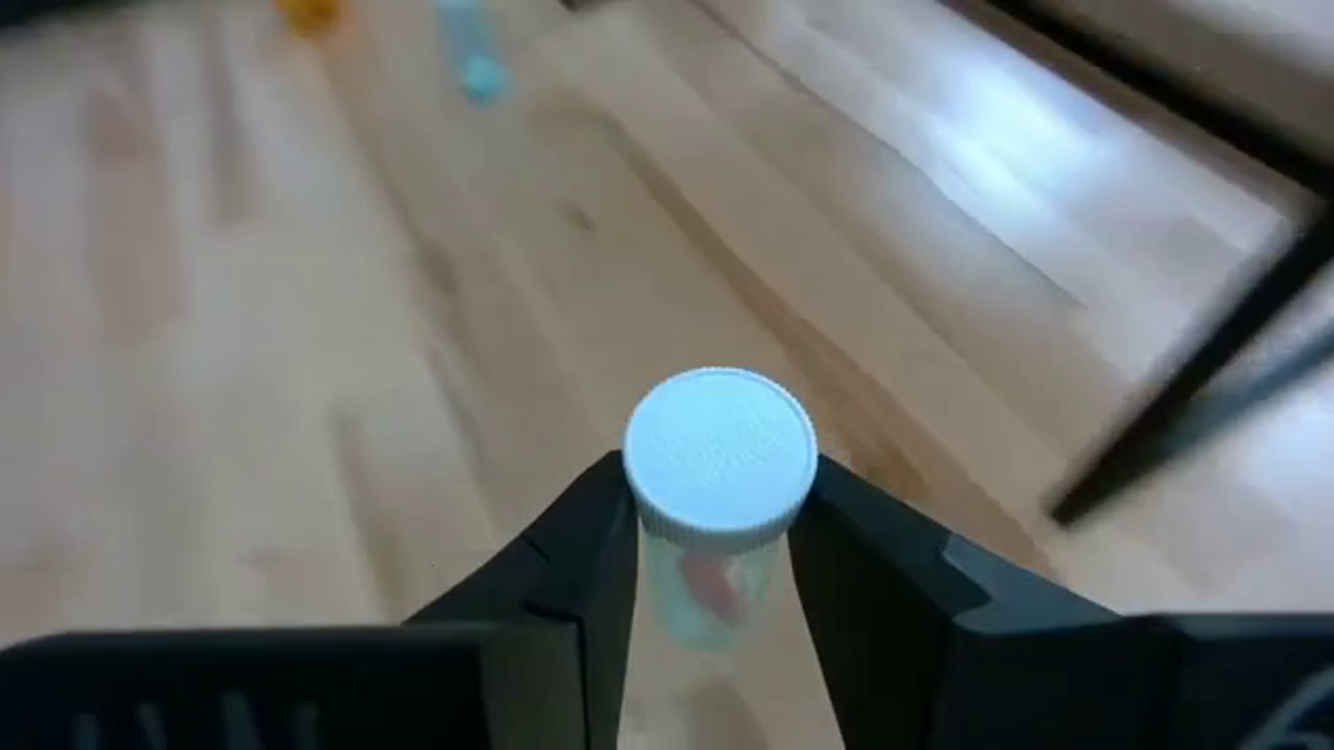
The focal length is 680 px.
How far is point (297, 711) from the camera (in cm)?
3.5
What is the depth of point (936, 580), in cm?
6.5
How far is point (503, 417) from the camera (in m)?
0.251
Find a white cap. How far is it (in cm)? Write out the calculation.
Pixel: (720, 434)
Edges: (624, 461), (816, 461)
Span in pixels = 816 - 624 = 192 px
Actual span ≈ 2.5 cm
Distance = focal length * actual span / span in pixels = 680 * 2.5 / 192 = 8.9 cm
